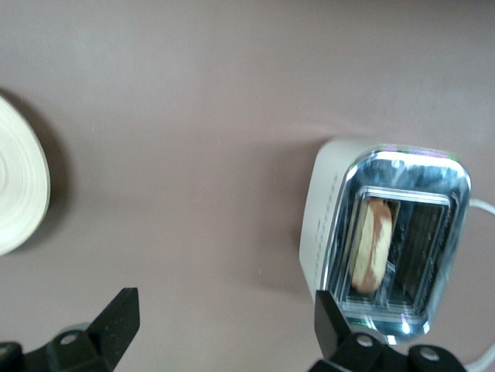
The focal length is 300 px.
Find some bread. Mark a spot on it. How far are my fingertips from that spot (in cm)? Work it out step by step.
Where the fingertips would meet: at (229, 296), depth ~ 16.4 cm
Bread: at (373, 232), depth ~ 34.6 cm
Ahead = object depth - fingertip depth = 34.6 - 16.4 = 18.2 cm
Right of the fingertips ~ 15.5 cm
Down from the fingertips ~ -0.8 cm
Total distance = sqrt(ahead**2 + right**2 + down**2) = sqrt(18.2**2 + 15.5**2 + (-0.8)**2) = 23.9 cm
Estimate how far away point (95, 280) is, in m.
0.562
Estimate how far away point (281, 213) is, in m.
0.533
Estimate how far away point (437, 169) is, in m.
0.333
